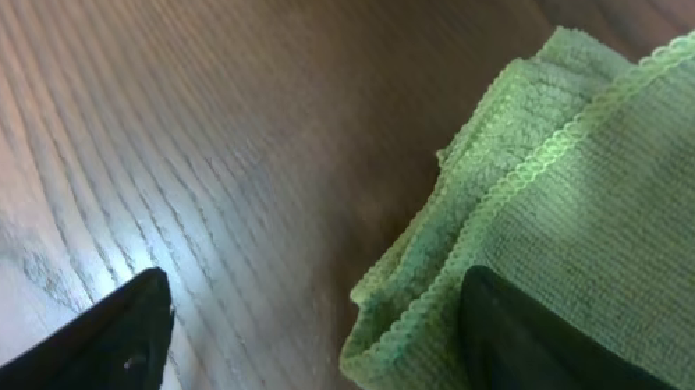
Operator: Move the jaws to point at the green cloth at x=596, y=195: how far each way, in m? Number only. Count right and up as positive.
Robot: [0.07, 0.02]
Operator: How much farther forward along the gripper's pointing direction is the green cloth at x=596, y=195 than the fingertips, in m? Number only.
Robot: 0.02
